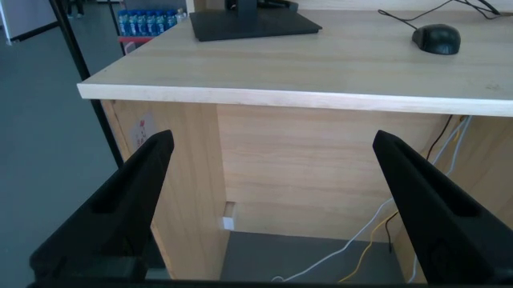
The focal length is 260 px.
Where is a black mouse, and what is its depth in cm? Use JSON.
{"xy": [437, 38], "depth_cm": 37.0}
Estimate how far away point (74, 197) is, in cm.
135.8
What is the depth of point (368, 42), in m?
0.417
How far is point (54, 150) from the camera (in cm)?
158.5
